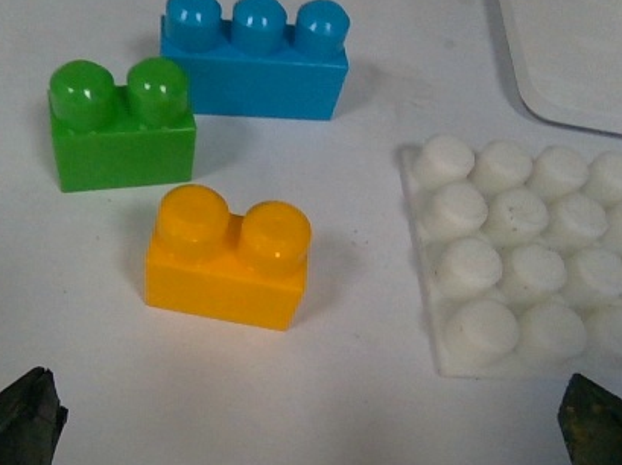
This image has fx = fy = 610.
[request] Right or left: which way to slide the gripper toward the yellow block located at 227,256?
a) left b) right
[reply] a
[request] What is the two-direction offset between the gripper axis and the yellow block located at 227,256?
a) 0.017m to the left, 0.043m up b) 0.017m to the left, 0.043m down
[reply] b
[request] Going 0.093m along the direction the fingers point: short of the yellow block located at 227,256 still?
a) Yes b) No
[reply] a
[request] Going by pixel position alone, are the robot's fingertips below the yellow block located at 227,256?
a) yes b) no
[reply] a
